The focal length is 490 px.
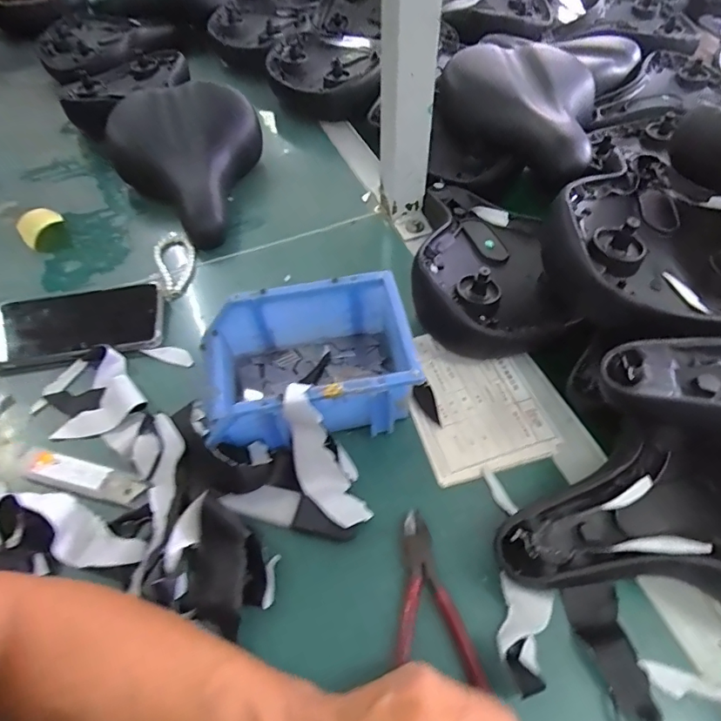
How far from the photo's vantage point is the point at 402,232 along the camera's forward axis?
1.900ft

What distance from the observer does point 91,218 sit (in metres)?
0.622

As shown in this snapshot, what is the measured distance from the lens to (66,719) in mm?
268

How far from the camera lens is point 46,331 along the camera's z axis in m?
0.499

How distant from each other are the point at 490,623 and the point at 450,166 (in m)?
0.539

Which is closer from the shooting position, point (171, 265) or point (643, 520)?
point (643, 520)

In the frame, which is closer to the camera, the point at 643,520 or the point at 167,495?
the point at 643,520

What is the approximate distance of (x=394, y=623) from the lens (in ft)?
1.070

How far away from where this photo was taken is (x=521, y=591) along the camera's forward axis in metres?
0.328

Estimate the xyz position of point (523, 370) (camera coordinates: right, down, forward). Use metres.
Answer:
(0.152, 0.009, 0.455)

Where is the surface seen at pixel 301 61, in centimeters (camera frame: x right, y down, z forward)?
(-9.6, -48.8, 79.4)

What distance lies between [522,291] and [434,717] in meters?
0.353

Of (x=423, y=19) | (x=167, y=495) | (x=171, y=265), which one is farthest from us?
(x=171, y=265)

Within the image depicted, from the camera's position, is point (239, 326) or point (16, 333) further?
point (16, 333)

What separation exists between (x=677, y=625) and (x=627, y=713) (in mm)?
69

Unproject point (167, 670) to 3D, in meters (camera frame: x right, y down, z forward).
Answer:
(-0.108, 0.173, 0.273)

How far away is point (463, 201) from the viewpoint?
0.556 metres

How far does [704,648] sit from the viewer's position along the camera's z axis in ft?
1.041

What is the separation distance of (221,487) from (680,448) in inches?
13.74

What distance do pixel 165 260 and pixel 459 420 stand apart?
390mm

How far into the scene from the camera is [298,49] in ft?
2.624

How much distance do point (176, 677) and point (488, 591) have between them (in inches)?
8.12

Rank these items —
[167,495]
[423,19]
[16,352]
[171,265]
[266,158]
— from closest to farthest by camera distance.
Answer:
[167,495] < [423,19] < [16,352] < [171,265] < [266,158]
